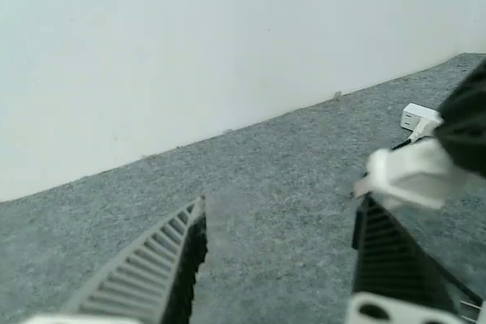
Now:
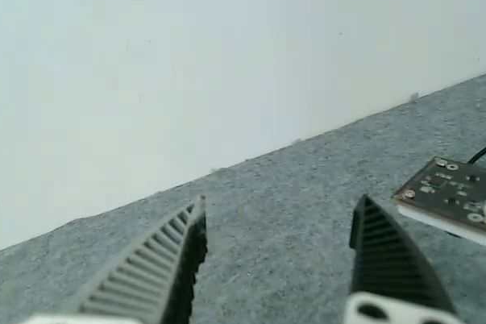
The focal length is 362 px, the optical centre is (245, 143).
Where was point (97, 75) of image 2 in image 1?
[18, 52]
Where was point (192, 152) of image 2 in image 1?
[121, 138]
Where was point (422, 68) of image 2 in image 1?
[346, 69]
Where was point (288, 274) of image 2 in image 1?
[211, 263]
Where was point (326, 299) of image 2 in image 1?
[244, 287]
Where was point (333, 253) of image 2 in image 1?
[253, 243]
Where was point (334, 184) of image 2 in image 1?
[260, 176]
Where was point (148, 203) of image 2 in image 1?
[73, 188]
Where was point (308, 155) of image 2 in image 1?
[238, 145]
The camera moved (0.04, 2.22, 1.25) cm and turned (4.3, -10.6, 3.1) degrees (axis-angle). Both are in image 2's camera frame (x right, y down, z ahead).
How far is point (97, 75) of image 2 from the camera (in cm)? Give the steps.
In image 1: (18, 52)
Lens distortion: small
With the camera's turn undone = (18, 52) rotated by (-4.3, 10.6, -3.1) degrees = (102, 97)
Shift in y = 97 − 75 = 22 px
Pixels from centre = 97 − 143 = -46 px
Depth = (focal length × move down − pixels from centre × move ahead) ÷ shift = (362 × 2.22 − (-46) × 1.25) ÷ 22 = (803.64 − (-57.5)) ÷ 22 = 861.14 ÷ 22 = 39.1 cm
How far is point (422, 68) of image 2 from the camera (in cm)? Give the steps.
In image 1: (346, 69)
Lens distortion: small
With the camera's turn undone = (346, 69) rotated by (-4.3, 10.6, -3.1) degrees = (417, 85)
Shift in y = 85 − 68 = 17 px
Pixels from centre = 85 − 143 = -58 px
Depth = (focal length × move down − pixels from centre × move ahead) ÷ shift = (362 × 2.22 − (-58) × 1.25) ÷ 17 = (803.64 − (-72.5)) ÷ 17 = 876.14 ÷ 17 = 51.5 cm
